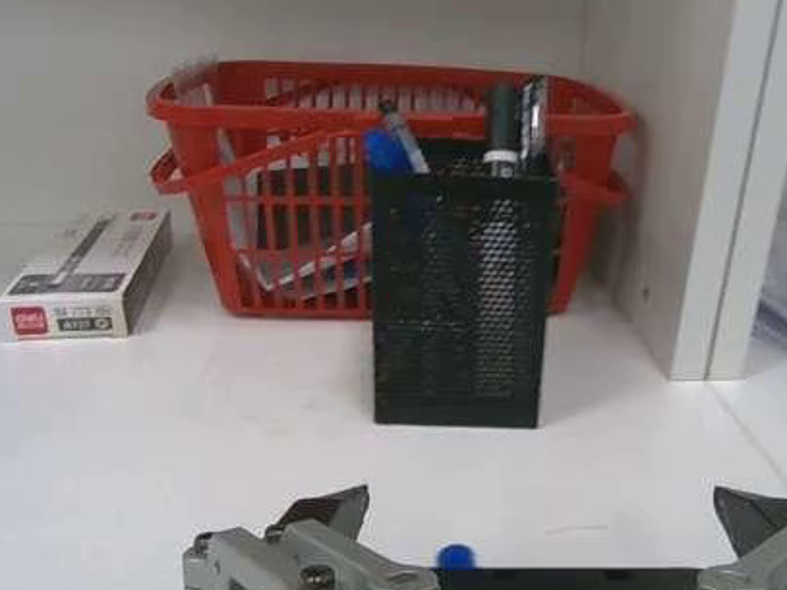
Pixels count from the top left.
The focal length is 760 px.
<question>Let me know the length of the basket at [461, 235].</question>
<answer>129 mm.</answer>
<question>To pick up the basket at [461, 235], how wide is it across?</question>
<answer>68 mm.</answer>
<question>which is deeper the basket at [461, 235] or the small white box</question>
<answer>The small white box.</answer>
